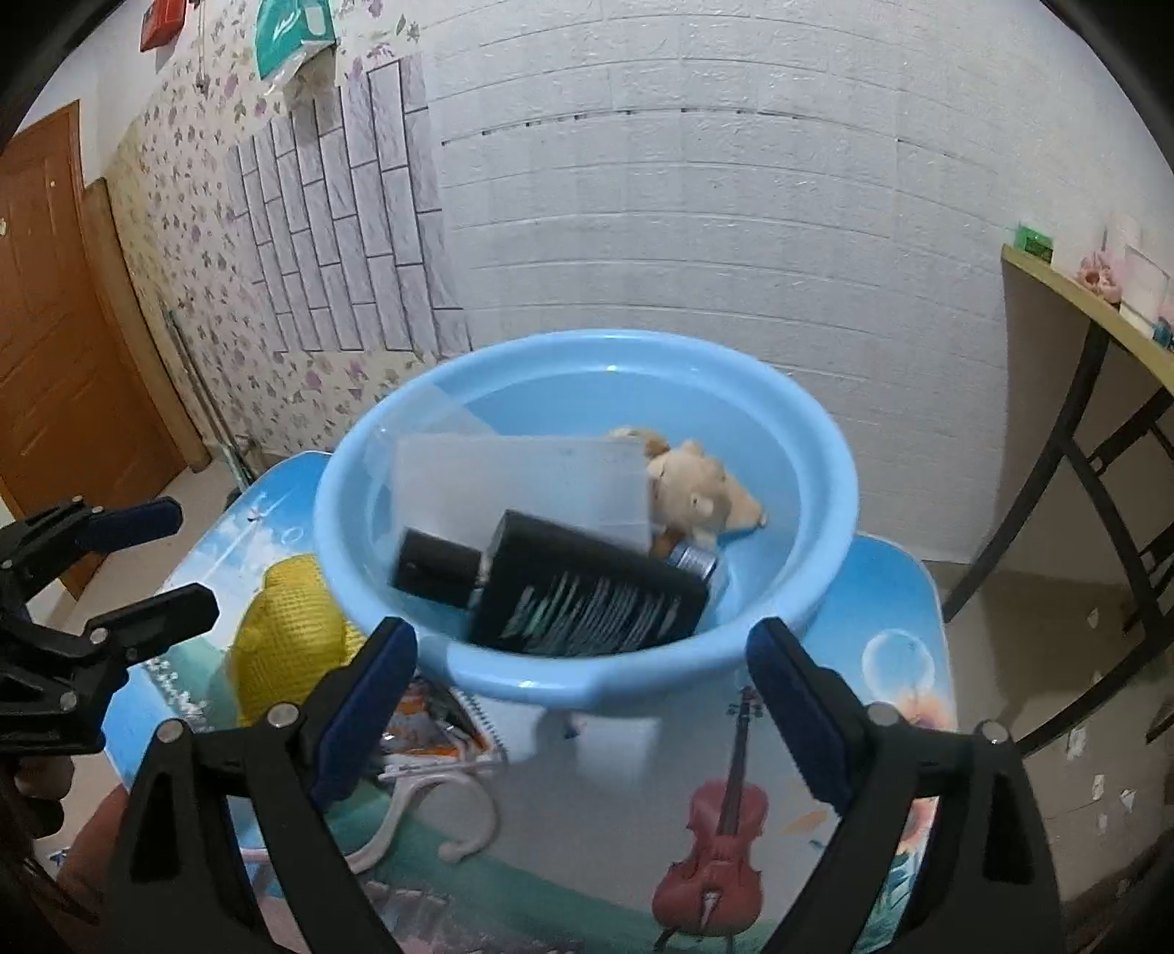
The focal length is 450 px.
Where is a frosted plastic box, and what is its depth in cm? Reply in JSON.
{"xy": [522, 478], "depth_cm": 18.5}
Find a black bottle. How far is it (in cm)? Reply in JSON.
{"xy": [588, 595], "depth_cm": 16.8}
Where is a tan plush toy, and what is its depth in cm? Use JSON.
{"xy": [705, 489], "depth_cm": 22.9}
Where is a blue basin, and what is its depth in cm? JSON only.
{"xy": [588, 661], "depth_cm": 11.7}
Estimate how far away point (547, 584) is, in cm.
16.8
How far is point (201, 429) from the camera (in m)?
1.40
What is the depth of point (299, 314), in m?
0.85
